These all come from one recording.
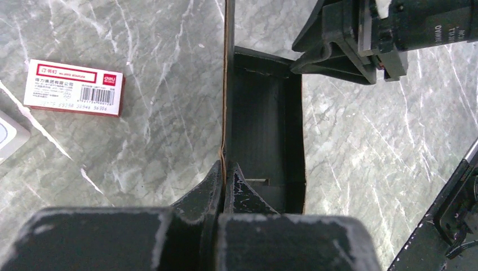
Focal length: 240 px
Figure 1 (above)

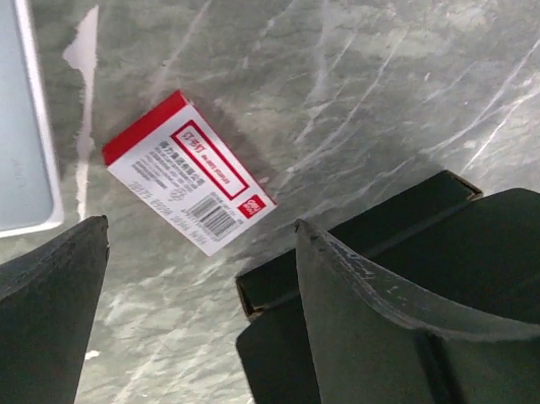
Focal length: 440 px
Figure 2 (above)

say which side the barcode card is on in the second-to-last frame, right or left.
left
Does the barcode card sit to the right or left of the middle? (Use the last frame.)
left
